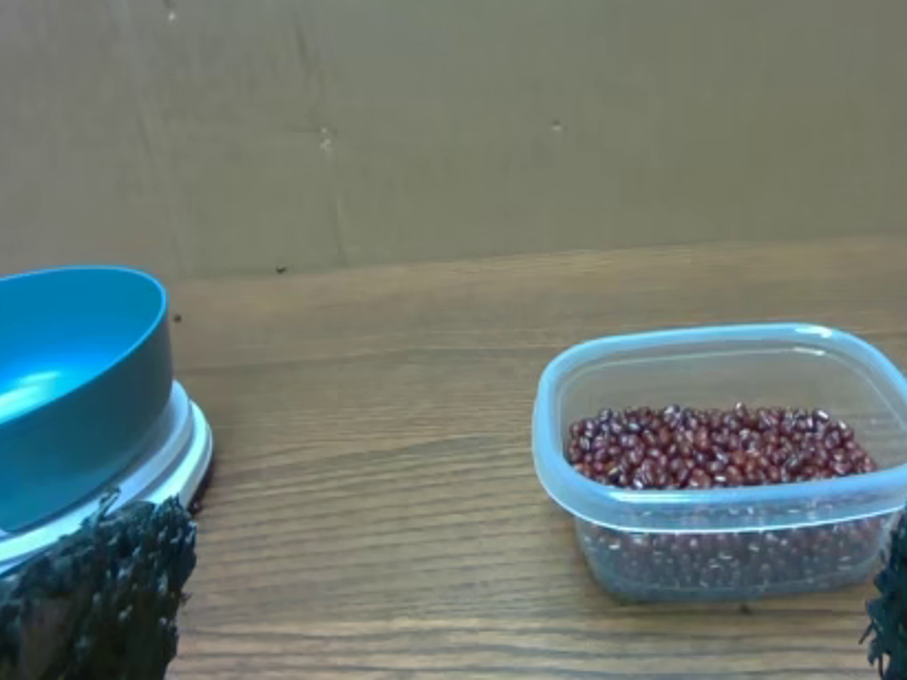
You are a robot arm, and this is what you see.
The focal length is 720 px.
1. Along the direction of approach, how far does the blue bowl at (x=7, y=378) lie ahead of the tips? (Unit: inches) Return JSON.
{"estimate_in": 10.3}
2. Which way must you shift to be aligned with the blue bowl: left or right? Return JSON.
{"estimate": "left"}
